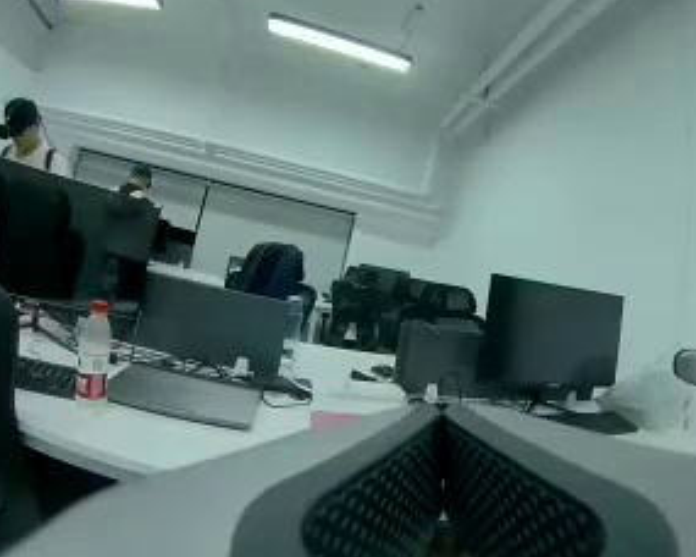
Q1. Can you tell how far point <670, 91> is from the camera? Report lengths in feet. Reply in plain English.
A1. The z-distance from the camera to point <670, 91> is 3.8 ft.

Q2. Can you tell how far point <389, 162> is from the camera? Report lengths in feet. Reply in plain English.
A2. The z-distance from the camera to point <389, 162> is 12.5 ft.

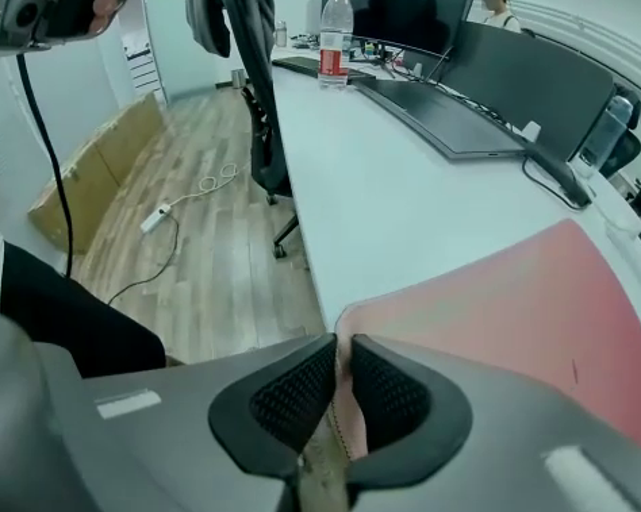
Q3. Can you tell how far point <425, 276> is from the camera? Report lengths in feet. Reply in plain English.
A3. The z-distance from the camera to point <425, 276> is 0.5 ft.

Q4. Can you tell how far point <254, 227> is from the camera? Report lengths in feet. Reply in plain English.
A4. The z-distance from the camera to point <254, 227> is 3.7 ft.

